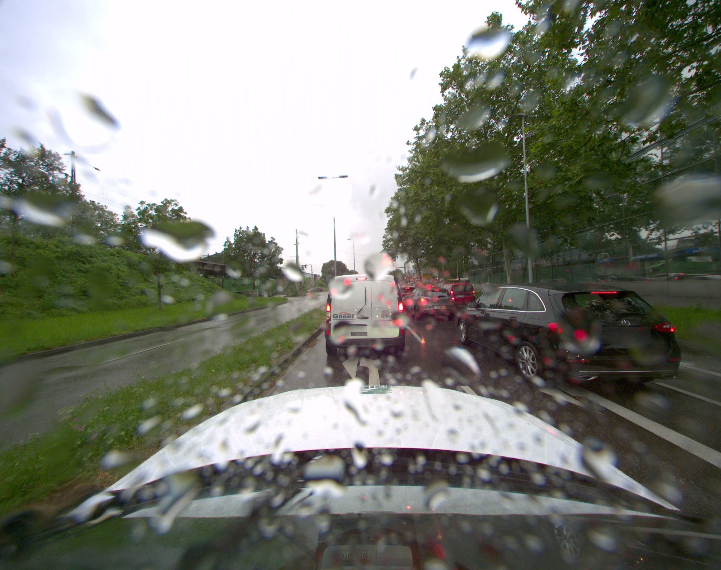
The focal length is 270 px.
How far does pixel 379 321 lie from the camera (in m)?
5.58

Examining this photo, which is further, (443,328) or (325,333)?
(443,328)

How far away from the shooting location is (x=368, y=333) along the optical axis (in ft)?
18.2

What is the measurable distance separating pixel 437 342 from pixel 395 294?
646 centimetres

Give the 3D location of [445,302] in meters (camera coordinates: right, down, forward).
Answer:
(3.37, 0.82, 11.42)

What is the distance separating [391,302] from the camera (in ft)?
18.5

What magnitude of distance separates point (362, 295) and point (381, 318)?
2.02 ft

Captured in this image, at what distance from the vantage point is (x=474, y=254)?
95.4 feet

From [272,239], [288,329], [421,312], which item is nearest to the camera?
[288,329]

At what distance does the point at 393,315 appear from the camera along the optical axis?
5612 millimetres

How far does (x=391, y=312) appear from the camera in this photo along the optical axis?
18.4ft

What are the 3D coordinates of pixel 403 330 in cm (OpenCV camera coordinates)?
(78, 95, 556)

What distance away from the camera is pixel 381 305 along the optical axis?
5597 mm

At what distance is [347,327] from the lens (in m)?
5.59

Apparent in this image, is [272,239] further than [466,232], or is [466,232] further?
[272,239]

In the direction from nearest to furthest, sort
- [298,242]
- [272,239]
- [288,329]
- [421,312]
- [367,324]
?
1. [367,324]
2. [288,329]
3. [421,312]
4. [272,239]
5. [298,242]

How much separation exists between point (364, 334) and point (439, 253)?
25.3m

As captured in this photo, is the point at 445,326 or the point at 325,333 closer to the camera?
the point at 325,333

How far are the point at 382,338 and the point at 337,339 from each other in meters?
0.93

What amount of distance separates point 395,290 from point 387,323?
26.8 inches

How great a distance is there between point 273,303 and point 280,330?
2073cm

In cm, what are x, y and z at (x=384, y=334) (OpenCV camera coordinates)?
(38, 105, 557)

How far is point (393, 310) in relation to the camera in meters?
5.63
